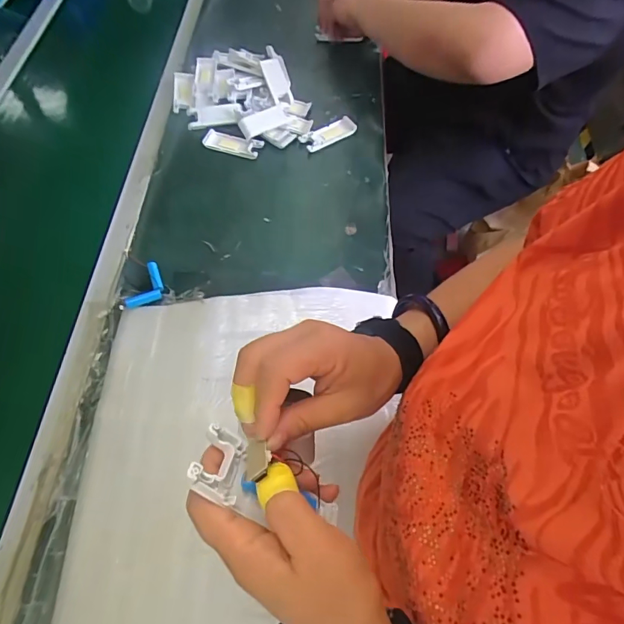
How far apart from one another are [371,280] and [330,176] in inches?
8.90

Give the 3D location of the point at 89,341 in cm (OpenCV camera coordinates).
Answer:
(-30.2, 4.1, 59.5)

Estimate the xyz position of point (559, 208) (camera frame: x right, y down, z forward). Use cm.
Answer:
(16.0, -6.7, 28.3)

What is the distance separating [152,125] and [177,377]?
19.21 inches

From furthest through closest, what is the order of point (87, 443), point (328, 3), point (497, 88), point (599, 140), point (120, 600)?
point (599, 140)
point (328, 3)
point (497, 88)
point (87, 443)
point (120, 600)

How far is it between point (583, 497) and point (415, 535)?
3.60 inches

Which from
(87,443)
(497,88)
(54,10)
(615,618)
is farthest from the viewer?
(54,10)

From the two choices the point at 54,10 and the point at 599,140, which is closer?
the point at 54,10

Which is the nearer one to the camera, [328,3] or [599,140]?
[328,3]

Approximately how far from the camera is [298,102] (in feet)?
2.735

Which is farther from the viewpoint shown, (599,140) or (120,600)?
(599,140)

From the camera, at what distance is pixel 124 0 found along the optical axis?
3.462 ft

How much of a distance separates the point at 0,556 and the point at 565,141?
123.1 centimetres

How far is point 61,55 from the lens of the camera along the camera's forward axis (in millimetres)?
1130

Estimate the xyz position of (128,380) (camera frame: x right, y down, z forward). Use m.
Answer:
(-0.236, 0.089, 0.563)

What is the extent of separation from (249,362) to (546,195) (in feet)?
3.670

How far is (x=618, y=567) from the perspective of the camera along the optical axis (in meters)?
0.156

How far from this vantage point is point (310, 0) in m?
1.018

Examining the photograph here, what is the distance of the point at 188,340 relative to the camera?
0.595 m

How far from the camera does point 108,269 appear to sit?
25.77 inches

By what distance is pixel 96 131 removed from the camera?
52.31 inches

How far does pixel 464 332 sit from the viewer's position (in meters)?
0.268

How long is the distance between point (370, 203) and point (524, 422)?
55.7 cm
